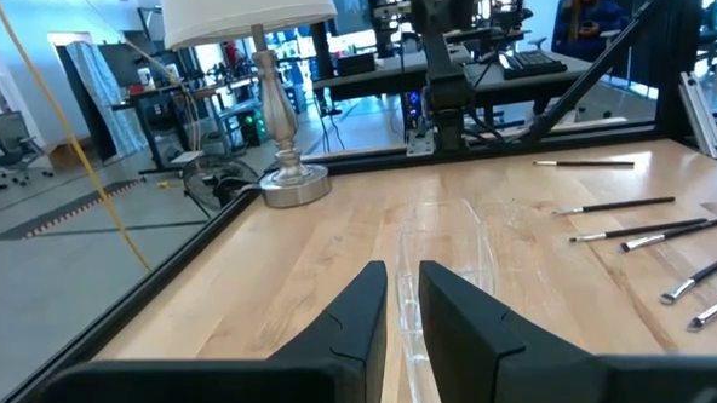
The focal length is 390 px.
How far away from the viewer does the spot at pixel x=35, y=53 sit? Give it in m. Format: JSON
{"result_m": 5.30}

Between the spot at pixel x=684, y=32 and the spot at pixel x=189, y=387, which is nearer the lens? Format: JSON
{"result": "spot at pixel x=189, y=387"}

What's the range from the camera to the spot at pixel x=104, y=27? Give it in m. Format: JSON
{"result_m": 5.51}

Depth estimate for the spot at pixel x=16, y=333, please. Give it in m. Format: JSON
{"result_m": 2.17}

